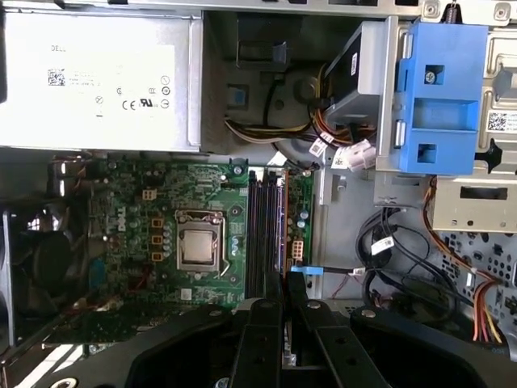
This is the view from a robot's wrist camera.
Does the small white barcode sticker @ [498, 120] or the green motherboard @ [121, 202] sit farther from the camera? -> the green motherboard
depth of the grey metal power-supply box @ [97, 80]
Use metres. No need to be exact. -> 0.19 m
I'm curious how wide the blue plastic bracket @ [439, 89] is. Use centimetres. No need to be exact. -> 4 cm
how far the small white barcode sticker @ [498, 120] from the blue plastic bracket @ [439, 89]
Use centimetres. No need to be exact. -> 4 cm
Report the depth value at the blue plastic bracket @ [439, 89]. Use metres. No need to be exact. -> 0.18 m
